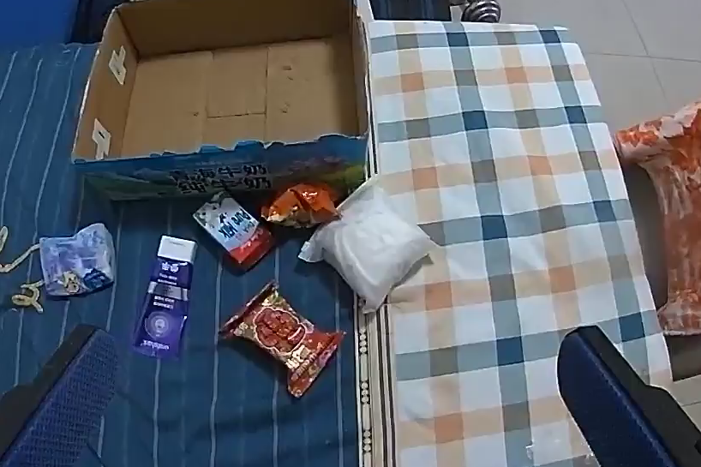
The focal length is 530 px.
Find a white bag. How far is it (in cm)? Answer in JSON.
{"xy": [372, 243], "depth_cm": 54.5}
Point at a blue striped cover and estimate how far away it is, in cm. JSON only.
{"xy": [205, 444], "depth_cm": 49.9}
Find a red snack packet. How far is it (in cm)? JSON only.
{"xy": [266, 320], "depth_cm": 54.0}
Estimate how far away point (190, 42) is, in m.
0.737
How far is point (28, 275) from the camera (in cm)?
59.7
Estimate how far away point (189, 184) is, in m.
0.605
